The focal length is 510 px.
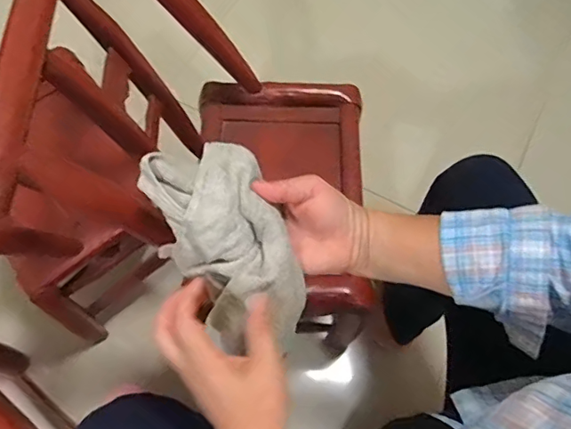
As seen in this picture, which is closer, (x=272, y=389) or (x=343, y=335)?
(x=272, y=389)

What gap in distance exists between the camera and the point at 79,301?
33.38 inches

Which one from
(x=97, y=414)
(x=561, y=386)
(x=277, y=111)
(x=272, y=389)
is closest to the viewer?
(x=561, y=386)

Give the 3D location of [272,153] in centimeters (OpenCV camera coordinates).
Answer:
(-2.1, -10.0, 83.7)

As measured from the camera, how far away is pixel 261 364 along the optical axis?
1.230ft

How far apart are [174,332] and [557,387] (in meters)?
0.260

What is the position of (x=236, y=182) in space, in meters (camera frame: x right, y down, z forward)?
(-0.041, -0.027, 0.420)

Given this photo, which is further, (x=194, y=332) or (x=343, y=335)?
(x=343, y=335)

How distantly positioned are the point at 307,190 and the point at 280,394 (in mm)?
164

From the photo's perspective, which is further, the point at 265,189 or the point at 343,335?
the point at 343,335

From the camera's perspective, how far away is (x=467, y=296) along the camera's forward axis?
425mm

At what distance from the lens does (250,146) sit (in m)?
0.830

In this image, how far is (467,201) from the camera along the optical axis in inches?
25.47

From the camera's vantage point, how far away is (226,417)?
37.4 centimetres

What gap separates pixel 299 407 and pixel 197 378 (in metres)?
0.547

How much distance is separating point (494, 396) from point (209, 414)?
0.939ft

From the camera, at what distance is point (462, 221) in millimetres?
429

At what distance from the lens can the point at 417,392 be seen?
0.899 metres

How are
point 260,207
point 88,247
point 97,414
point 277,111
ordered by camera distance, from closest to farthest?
1. point 260,207
2. point 97,414
3. point 88,247
4. point 277,111

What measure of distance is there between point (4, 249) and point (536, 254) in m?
0.541

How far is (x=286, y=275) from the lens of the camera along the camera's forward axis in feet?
1.375

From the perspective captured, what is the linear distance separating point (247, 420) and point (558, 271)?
10.14 inches

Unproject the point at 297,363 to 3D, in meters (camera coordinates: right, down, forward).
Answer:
(0.021, 0.263, 0.902)
